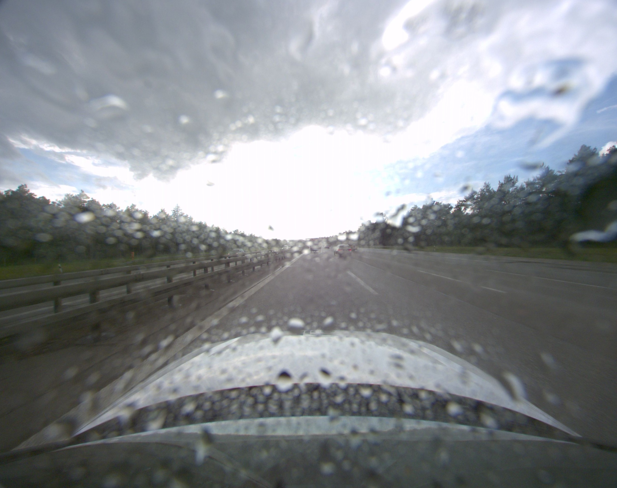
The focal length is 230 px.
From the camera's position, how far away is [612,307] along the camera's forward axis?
16.9 ft

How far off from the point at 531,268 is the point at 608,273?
8.52 ft

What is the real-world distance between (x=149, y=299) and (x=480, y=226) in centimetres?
5368

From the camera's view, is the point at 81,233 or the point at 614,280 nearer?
the point at 614,280

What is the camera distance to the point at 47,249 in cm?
3975

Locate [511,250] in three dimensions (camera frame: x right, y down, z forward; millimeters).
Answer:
(26014, 992, 30277)

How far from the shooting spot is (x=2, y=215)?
35608 millimetres

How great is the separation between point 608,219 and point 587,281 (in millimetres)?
27964

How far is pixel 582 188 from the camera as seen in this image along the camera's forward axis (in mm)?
30026

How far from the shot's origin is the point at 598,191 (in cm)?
2709

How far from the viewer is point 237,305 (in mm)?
5966

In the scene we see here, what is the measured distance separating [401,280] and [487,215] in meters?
43.3

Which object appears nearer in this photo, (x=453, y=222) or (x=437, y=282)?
(x=437, y=282)

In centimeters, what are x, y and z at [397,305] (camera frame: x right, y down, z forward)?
(208, 152, 567)

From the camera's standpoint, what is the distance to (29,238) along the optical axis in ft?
127

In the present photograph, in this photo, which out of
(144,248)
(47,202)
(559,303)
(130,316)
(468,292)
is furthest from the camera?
(144,248)

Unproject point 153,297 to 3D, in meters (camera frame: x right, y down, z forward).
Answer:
(-3.38, 1.16, 4.90)

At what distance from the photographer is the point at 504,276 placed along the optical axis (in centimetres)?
1013

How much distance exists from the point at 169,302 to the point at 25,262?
45031 mm

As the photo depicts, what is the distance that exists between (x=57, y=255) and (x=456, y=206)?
290ft

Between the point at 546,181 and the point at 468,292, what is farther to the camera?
the point at 546,181

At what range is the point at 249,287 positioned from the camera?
837 centimetres

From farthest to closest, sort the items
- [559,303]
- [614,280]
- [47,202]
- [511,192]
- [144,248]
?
[144,248] → [47,202] → [511,192] → [614,280] → [559,303]
